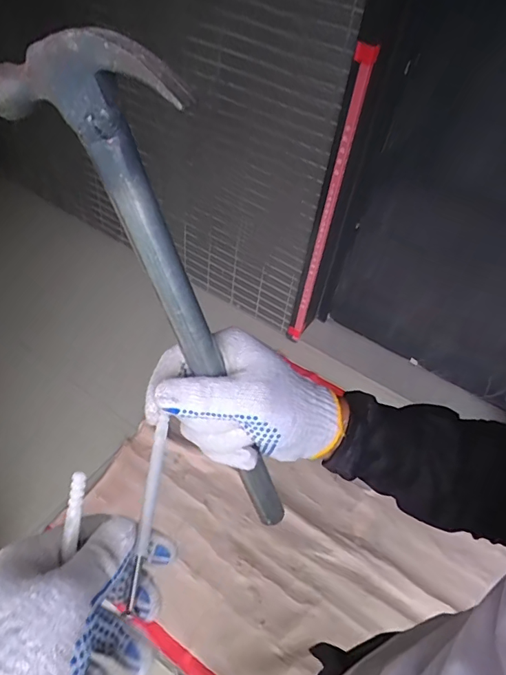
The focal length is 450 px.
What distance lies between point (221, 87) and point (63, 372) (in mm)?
1414

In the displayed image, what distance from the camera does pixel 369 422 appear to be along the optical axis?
0.346 metres

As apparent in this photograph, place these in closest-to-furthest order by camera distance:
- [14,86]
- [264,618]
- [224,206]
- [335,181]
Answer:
[14,86] < [264,618] < [335,181] < [224,206]

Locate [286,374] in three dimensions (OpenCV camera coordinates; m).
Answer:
(0.023, 0.026, 0.322)

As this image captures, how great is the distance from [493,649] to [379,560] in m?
1.325

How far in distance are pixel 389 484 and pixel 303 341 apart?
1593mm

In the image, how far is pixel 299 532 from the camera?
1.452 meters

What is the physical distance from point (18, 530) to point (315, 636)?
1459 mm

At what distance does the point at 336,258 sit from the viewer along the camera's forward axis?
1.766 meters

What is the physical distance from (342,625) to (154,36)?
1.976 meters

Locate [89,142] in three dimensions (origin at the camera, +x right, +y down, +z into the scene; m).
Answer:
(-0.085, -0.101, 0.237)

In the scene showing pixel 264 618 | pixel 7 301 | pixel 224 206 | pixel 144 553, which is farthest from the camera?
pixel 7 301

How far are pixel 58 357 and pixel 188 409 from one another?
202.2 centimetres

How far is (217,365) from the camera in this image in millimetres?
313

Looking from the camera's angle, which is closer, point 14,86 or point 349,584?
point 14,86

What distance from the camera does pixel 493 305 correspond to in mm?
1469

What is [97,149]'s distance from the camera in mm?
238

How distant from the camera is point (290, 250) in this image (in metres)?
1.764

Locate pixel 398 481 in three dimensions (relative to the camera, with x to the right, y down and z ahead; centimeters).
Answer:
(11.7, 11.6, 36.8)

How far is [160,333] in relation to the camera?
91.42 inches

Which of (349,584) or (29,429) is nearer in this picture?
(349,584)

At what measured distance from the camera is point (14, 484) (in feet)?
6.953

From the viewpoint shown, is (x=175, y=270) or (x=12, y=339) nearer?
(x=175, y=270)
